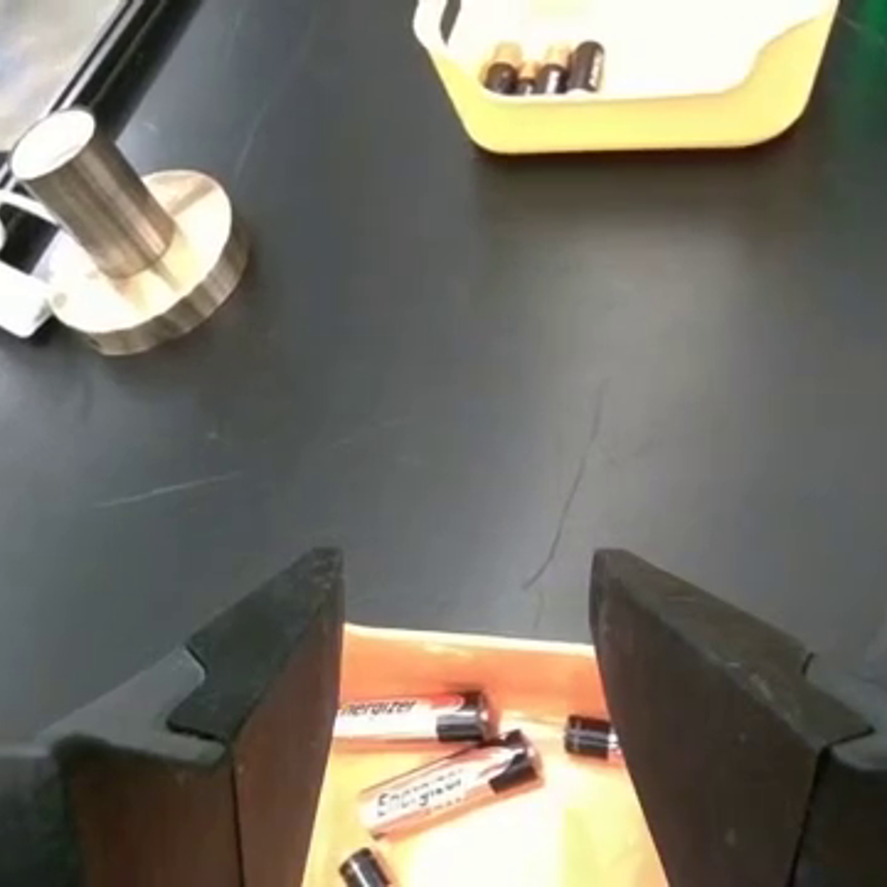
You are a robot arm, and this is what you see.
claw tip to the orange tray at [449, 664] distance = 5.3 inches.
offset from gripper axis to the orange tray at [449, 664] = 0.2 inches right, then 3.3 inches down.
